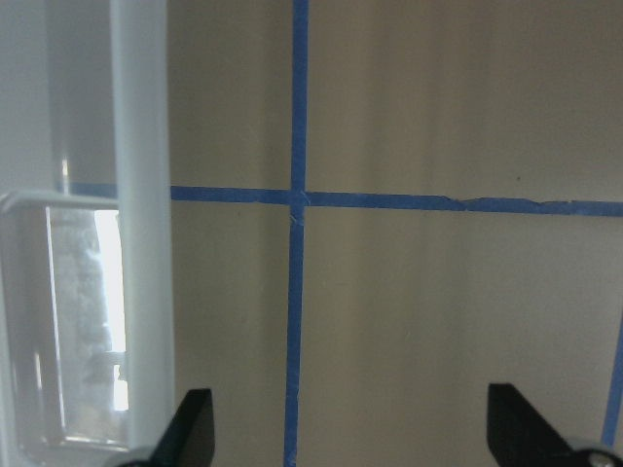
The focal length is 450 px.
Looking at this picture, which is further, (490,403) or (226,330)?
(226,330)

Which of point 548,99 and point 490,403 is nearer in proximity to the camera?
point 490,403

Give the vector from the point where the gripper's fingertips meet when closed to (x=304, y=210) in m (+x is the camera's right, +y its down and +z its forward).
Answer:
(-0.018, -0.073, 0.152)

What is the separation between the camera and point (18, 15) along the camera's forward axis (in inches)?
11.61

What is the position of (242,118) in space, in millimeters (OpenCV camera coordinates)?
(-47, -77, 302)

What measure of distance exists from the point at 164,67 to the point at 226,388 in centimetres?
23.2

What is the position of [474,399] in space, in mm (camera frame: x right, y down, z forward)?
(119, 123, 334)

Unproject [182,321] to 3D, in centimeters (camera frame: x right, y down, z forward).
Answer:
(-9.6, 6.4, 33.2)

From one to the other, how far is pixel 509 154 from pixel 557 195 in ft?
0.14

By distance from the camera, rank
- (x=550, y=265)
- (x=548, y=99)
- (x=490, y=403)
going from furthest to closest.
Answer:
(x=550, y=265), (x=548, y=99), (x=490, y=403)

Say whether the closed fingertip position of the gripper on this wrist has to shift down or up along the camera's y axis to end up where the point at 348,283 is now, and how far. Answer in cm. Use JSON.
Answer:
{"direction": "up", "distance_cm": 2.2}

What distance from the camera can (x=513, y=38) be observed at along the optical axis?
287mm

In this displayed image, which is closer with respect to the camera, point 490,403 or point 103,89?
point 490,403

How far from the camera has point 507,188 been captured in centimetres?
30.5

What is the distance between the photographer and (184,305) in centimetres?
32.9

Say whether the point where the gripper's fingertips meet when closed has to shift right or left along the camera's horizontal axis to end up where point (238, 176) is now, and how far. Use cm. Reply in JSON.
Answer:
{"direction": "left", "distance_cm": 6.3}

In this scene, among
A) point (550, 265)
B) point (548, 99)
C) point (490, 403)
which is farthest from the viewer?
point (550, 265)

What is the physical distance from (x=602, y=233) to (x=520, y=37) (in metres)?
0.14

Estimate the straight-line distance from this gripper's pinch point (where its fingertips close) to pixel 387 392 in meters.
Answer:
0.19

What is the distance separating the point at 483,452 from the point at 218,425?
202 millimetres

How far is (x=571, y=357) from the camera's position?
0.33 metres

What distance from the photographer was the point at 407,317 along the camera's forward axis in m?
0.32

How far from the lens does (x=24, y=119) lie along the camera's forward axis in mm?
308

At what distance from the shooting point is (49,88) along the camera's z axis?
0.30m

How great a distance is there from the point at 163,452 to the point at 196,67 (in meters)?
0.25

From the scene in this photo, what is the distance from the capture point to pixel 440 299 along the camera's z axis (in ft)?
1.05

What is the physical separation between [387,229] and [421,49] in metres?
0.12
